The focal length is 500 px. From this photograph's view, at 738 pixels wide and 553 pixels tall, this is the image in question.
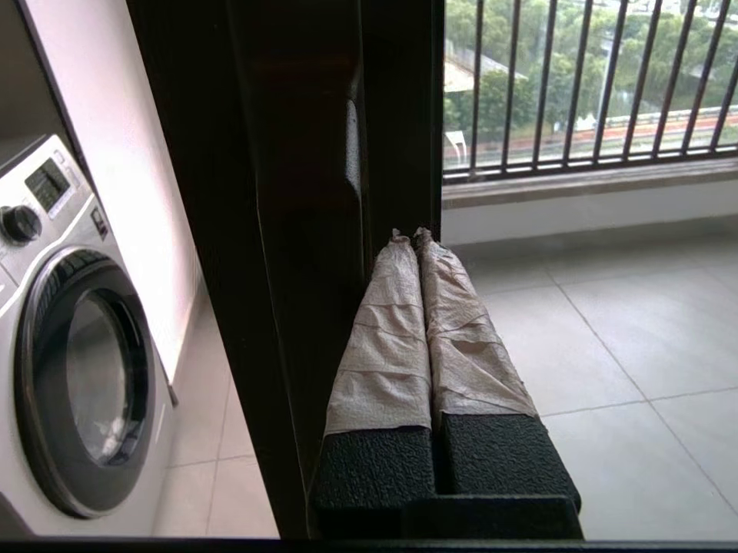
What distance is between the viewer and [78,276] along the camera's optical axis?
810 millimetres

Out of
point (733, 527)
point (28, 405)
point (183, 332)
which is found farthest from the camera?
point (183, 332)

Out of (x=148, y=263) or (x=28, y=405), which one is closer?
(x=28, y=405)

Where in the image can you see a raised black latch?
(354,147)

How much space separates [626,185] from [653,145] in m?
0.208

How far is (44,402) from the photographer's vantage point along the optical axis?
2.207 ft

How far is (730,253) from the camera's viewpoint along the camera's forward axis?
190.1cm

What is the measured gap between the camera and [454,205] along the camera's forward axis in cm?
185.4

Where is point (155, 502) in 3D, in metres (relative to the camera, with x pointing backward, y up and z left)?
(-1.059, -0.482, 0.454)

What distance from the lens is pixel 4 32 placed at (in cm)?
82.2

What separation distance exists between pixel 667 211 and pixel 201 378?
72.17 inches

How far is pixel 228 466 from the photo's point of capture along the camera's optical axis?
4.056 ft

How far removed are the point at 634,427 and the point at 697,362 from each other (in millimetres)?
362

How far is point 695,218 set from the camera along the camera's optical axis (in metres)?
2.010

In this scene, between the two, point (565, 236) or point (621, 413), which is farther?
point (565, 236)

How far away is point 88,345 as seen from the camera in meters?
0.823

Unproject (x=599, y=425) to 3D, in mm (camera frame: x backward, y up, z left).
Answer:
(-1346, -403, -625)

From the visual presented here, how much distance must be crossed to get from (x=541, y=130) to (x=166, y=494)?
5.473 ft
